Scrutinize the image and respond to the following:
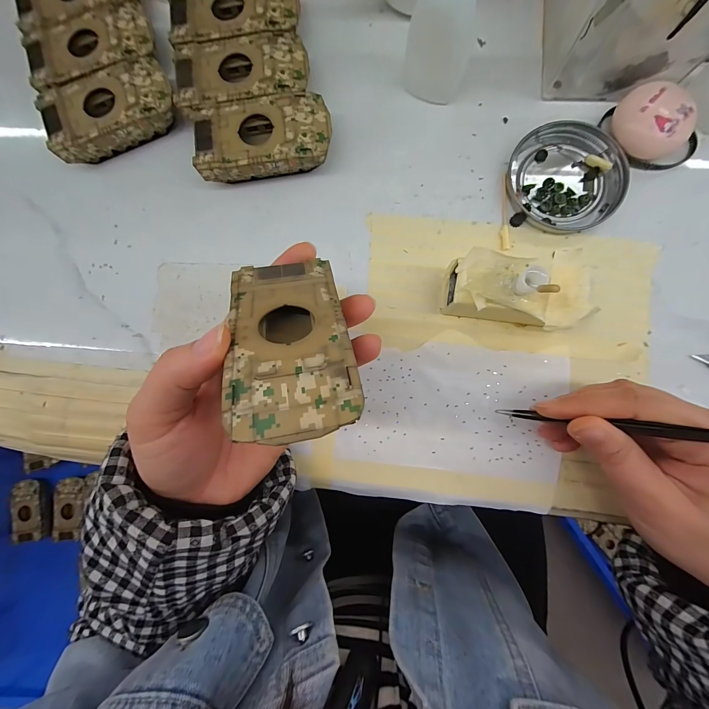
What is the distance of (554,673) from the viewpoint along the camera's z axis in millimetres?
200

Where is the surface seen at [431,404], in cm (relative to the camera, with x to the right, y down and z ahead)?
(5.4, 3.5, 21.5)

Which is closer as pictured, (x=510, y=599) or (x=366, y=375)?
(x=366, y=375)

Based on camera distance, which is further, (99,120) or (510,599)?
(510,599)

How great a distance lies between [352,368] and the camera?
117mm

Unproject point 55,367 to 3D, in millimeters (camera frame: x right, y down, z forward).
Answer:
(-226, 10, 233)

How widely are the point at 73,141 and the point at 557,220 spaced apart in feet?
1.172

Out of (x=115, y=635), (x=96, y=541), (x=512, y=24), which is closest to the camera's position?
(x=96, y=541)

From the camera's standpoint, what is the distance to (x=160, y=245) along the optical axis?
243 mm

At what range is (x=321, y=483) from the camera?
0.218 m

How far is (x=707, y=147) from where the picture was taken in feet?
0.717

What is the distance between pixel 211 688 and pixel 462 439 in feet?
0.628

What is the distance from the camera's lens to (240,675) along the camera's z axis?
172mm

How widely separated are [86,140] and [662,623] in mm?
486

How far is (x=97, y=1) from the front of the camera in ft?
0.770

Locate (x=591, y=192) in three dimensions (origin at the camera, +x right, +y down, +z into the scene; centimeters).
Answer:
(17.1, -11.7, 22.1)

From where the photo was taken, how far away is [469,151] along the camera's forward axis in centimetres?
23.1

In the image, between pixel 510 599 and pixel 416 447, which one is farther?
pixel 510 599

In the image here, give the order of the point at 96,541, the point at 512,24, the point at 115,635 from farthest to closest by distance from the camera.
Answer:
the point at 512,24 → the point at 115,635 → the point at 96,541

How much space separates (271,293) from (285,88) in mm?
177

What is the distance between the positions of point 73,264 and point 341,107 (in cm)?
24.1

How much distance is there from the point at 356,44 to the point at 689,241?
0.287 m

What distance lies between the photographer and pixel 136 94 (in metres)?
0.226
